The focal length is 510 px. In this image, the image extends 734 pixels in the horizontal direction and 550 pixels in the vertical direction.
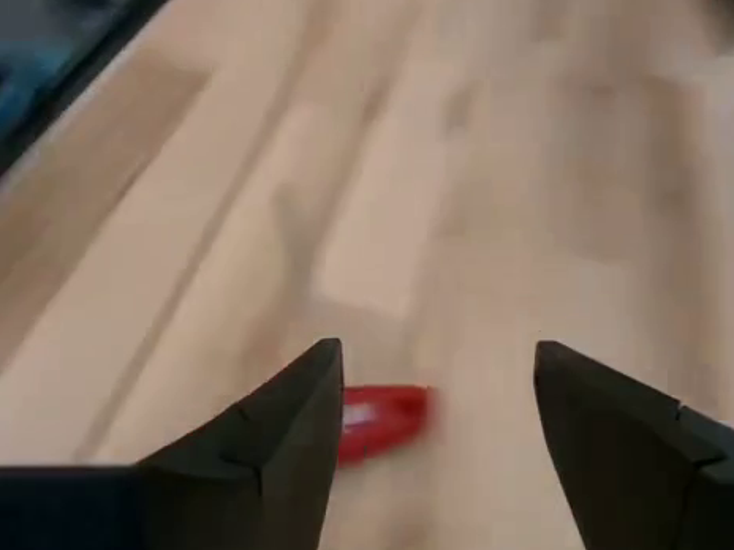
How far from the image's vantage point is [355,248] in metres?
0.231

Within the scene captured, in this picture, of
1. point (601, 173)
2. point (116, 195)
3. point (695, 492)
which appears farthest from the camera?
point (601, 173)

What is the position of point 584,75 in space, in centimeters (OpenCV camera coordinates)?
(13.7, -12.6, 31.4)

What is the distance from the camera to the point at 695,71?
1.073ft

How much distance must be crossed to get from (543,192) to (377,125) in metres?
0.094

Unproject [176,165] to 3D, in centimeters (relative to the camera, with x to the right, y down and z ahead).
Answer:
(-9.1, -5.2, 24.9)

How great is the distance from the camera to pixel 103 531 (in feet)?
0.120

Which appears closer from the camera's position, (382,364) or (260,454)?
(260,454)

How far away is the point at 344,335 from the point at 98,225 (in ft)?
0.387

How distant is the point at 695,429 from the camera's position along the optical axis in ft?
0.213

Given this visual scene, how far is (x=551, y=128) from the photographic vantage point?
285mm

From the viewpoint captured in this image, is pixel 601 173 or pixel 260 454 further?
pixel 601 173

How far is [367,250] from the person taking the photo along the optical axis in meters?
0.231

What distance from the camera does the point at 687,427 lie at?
0.065m

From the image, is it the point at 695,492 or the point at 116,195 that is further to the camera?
the point at 116,195

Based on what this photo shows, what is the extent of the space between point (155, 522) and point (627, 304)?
231 mm

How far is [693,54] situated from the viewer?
33.7 centimetres

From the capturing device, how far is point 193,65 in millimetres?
289

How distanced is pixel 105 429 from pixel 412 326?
0.119 meters

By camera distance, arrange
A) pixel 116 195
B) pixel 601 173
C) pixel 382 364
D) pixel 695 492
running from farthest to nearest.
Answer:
pixel 601 173
pixel 116 195
pixel 382 364
pixel 695 492

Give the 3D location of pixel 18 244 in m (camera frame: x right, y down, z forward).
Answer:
(-0.144, -0.013, 0.219)

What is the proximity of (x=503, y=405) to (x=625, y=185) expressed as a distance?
14.8 cm

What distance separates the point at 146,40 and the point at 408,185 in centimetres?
17.7
